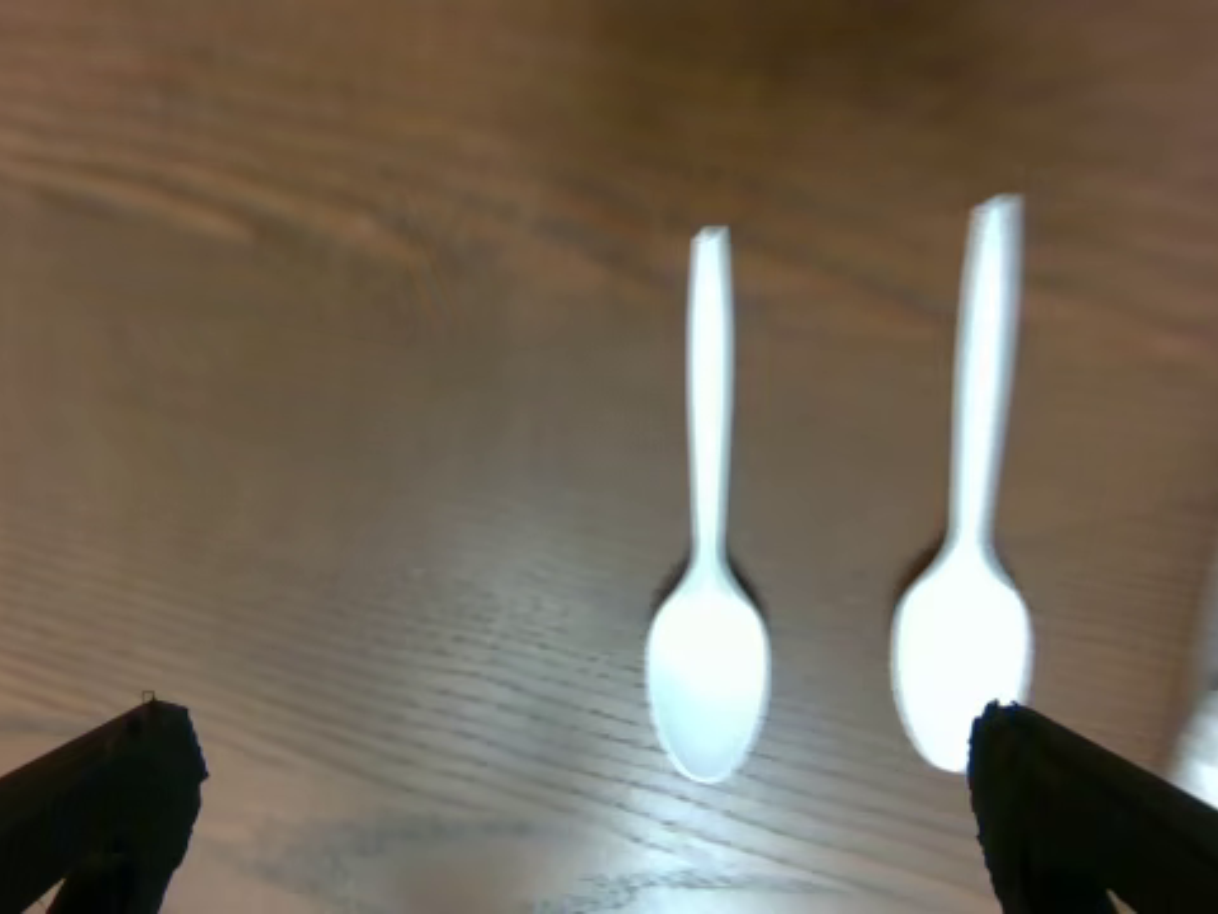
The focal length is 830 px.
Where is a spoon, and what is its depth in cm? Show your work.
Position in the image: (706, 638)
Edges: (707, 229), (707, 783)
Size in the image = 783 - 229 = 554 px
Actual size: about 17.8 cm
Distance = focal length * actual size / size in the image = 830 * 17.8 / 554 = 26.7 cm
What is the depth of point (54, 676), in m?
0.296
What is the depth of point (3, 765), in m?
0.304
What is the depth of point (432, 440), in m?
0.268
